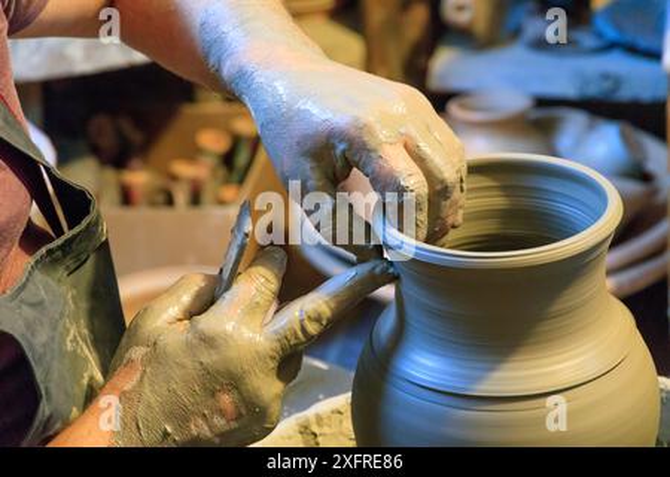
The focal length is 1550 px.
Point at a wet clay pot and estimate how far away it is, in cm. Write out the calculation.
Position in the image: (509, 322)
Edges: (435, 444), (599, 176)
Apparent span = sqrt((599 - 435)^2 + (444 - 176)^2) = 314 px
Real span ≈ 17.5 cm
Distance = focal length * real span / apparent span = 1550 * 17.5 / 314 = 86.4 cm
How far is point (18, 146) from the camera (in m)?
0.906
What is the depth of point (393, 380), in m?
0.894
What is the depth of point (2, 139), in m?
0.906
